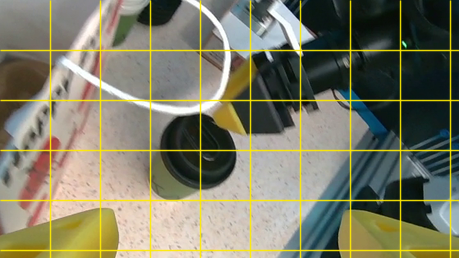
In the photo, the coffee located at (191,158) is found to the left of the gripper.
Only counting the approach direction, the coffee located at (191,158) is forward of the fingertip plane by twenty centimetres.
